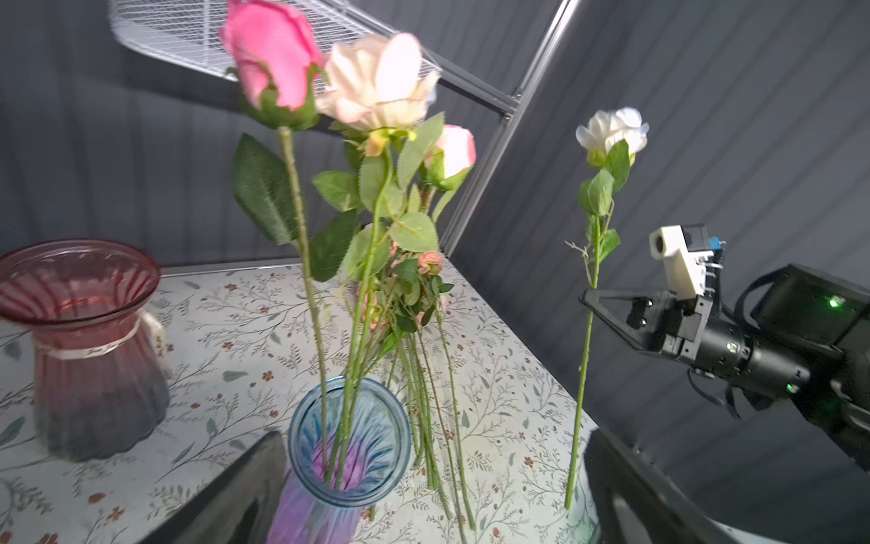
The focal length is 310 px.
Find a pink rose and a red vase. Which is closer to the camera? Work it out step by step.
Pink rose: pixel (267, 35), depth ~ 16.3 cm
Red vase: pixel (77, 288), depth ~ 28.2 cm
Compare the depths: 16.3 < 28.2
Closer: pink rose
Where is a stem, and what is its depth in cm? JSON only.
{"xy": [285, 133], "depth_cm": 18.3}
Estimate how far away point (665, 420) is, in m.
0.676
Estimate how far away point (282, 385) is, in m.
0.478
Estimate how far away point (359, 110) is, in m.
0.208
